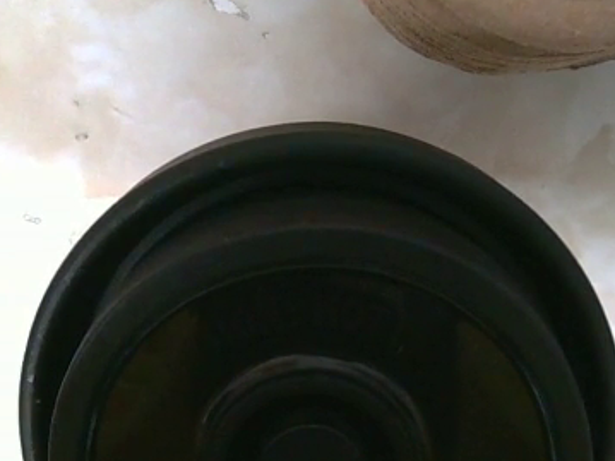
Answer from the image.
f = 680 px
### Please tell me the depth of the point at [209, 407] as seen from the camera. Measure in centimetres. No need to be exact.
8 centimetres

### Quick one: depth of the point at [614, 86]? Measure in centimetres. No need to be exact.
19 centimetres

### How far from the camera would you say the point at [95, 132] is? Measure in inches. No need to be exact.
8 inches

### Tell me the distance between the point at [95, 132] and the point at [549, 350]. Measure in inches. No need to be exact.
6 inches

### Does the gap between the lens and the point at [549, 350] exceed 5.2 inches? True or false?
False

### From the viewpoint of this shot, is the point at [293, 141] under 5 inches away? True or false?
True

